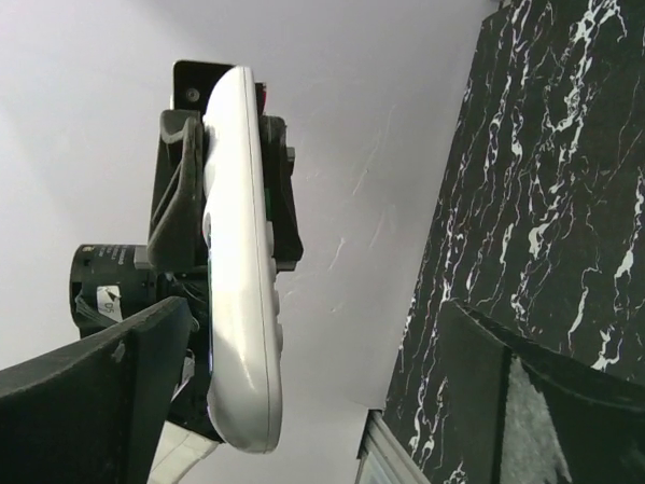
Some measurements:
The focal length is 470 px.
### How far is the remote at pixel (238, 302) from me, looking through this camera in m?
0.133

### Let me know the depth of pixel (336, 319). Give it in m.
0.794

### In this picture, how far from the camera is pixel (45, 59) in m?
0.640

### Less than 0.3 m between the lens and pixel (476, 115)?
no

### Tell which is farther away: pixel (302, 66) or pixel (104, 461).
pixel (302, 66)

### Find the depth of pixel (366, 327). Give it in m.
0.810

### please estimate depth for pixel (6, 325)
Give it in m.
0.669

